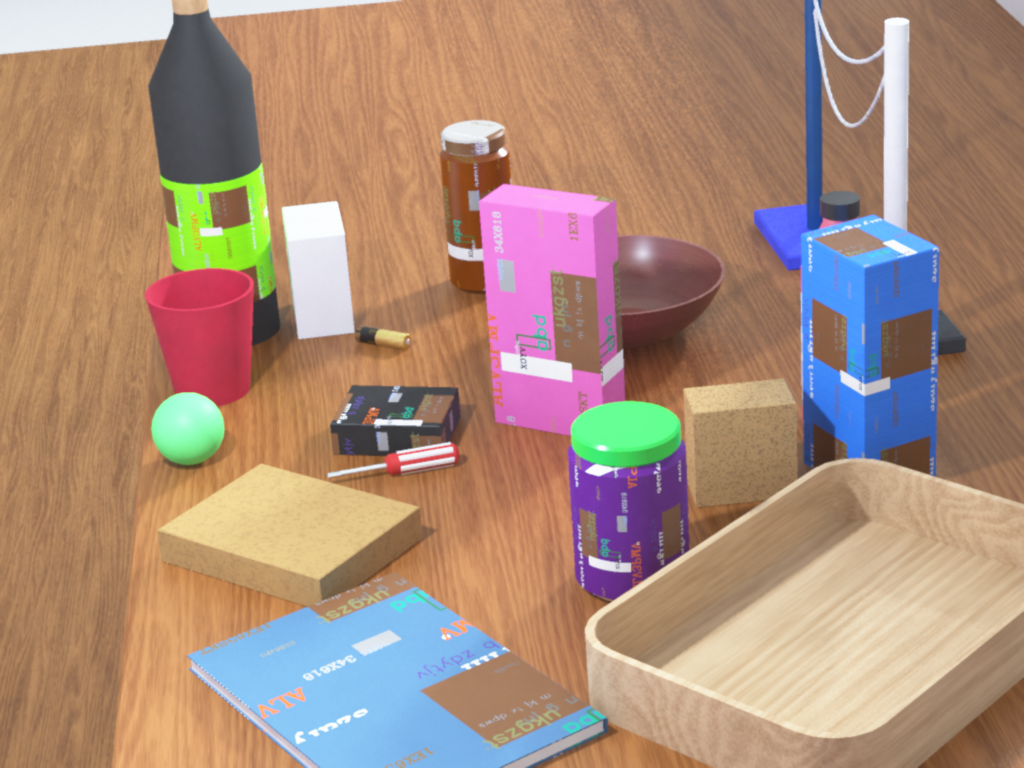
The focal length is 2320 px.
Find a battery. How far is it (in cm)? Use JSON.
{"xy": [383, 337], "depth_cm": 200.9}
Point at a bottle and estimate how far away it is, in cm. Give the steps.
Pixel: (212, 159)
Endpoints: (161, 179), (261, 167)
Size in pixels = sqrt((261 - 161)^2 + (179 - 167)^2) = 101 px
Actual size: about 8.6 cm
Distance from the camera = focal length * actual size / size in pixels = 2320 * 8.6 / 101 = 197.5 cm
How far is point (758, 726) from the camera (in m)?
1.376
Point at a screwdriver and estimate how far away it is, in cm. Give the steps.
Pixel: (412, 460)
Endpoints: (328, 475), (458, 452)
Size in pixels = sqrt((458 - 328)^2 + (475 - 452)^2) = 132 px
Actual size: about 10.2 cm
Distance from the camera = focal length * actual size / size in pixels = 2320 * 10.2 / 132 = 179.3 cm
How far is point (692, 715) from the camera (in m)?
1.413
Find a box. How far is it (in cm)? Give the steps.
Pixel: (869, 344)
Endpoints: (870, 216), (870, 458)
Size in pixels = 458 - 216 = 242 px
Actual size: about 17.8 cm
Distance from the camera = focal length * actual size / size in pixels = 2320 * 17.8 / 242 = 170.6 cm
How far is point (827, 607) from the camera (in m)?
1.572
